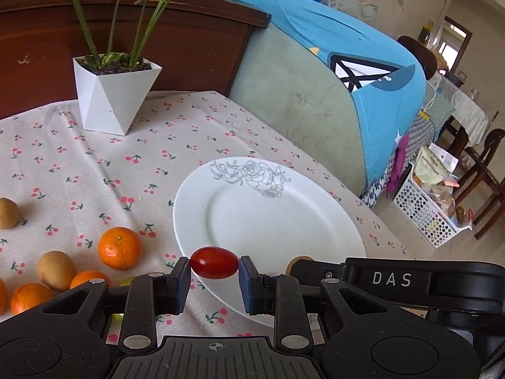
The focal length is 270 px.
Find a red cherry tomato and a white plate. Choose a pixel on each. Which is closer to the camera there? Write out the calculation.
Red cherry tomato: pixel (214, 262), depth ~ 14.2 cm
White plate: pixel (270, 223), depth ~ 26.1 cm
Comparison: 14.2 < 26.1
Closer to the camera: red cherry tomato
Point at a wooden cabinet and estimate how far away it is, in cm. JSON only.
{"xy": [104, 32], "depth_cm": 27.3}
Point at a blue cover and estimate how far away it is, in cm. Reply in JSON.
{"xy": [343, 68], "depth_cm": 34.2}
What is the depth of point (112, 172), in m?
0.253
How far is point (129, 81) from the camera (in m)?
0.262
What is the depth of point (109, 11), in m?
0.251
